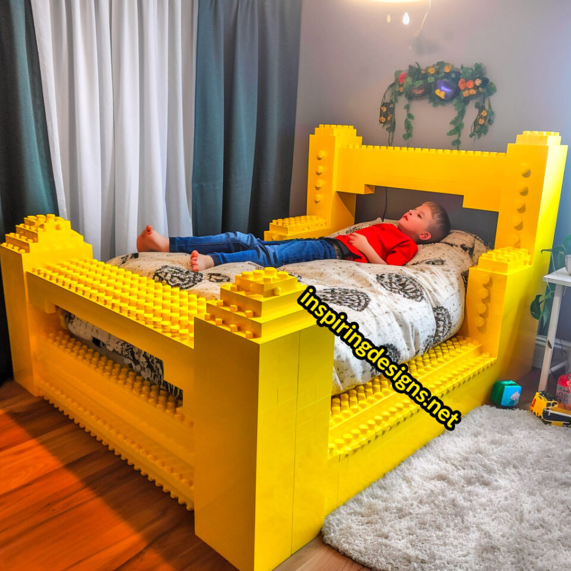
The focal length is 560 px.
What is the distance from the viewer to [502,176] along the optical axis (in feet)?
7.39

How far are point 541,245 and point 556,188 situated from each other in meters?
0.23

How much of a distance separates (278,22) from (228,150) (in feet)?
2.41

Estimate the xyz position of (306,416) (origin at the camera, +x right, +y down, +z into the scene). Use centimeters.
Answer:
(5, 29, 124)

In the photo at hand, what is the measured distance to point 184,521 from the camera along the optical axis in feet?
4.68

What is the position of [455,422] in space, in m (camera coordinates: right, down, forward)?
(0.57, 0.45, 1.85)

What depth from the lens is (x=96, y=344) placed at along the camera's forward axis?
181 cm

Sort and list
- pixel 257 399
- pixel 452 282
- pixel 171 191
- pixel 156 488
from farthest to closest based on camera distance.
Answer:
pixel 171 191 > pixel 452 282 > pixel 156 488 > pixel 257 399

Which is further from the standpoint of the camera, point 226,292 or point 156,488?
point 156,488

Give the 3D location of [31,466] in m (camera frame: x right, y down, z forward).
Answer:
(-0.74, 0.53, 1.63)

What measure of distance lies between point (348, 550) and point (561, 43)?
2.05 m

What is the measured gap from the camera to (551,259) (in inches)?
89.9

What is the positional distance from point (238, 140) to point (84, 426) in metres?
1.52

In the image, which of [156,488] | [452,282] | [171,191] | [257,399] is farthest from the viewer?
[171,191]

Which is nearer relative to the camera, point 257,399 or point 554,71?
point 257,399

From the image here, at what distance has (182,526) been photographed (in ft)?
4.63

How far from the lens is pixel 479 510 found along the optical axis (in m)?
1.47

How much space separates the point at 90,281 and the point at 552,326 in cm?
162

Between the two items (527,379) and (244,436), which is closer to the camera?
(244,436)

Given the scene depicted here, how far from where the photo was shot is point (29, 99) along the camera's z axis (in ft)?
6.53

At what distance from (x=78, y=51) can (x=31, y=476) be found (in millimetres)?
1535

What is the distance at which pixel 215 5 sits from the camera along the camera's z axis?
2535 mm

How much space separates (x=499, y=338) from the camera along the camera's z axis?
202 cm
